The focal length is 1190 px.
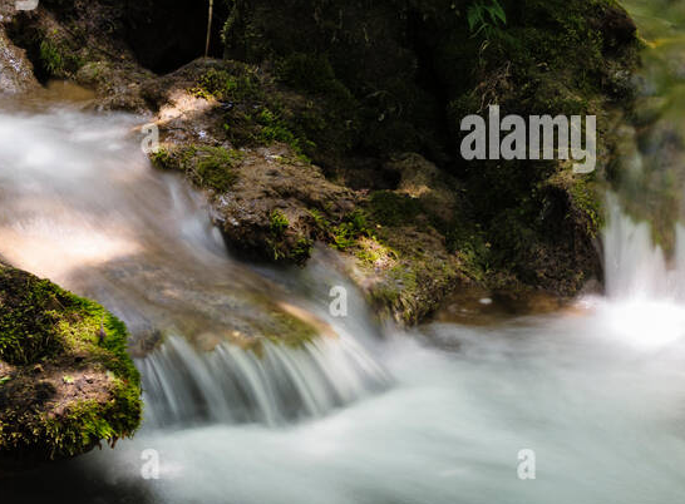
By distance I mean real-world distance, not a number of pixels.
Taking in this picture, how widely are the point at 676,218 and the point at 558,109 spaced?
0.87 m

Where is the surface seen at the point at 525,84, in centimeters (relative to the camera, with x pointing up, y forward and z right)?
(92, 642, 99)

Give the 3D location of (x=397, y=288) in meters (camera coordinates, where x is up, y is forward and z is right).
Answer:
(-0.18, 5.85, 0.27)

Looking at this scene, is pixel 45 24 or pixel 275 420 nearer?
pixel 275 420

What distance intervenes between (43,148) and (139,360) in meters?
1.76

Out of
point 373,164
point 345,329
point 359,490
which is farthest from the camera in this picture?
point 373,164

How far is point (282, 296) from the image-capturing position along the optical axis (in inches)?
221

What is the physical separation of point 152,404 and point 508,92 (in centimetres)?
267

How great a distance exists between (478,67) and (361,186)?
0.93 m

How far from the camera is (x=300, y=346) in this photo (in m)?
5.26

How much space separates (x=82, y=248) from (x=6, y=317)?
3.55 ft

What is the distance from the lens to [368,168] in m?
6.67

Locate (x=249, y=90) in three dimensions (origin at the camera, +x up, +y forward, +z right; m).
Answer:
(0.88, 6.60, -0.50)

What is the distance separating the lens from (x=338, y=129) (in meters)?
6.66

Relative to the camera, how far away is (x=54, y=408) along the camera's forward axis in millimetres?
4260

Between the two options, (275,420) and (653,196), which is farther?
(653,196)

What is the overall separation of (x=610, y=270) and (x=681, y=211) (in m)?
0.51

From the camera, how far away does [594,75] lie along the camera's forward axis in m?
6.58

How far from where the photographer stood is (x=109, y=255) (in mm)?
5586

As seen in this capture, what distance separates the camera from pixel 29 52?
23.9 feet

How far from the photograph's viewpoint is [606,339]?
18.9ft

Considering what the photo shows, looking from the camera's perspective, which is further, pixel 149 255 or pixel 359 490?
pixel 149 255

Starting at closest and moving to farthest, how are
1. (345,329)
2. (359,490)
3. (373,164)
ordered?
(359,490) → (345,329) → (373,164)
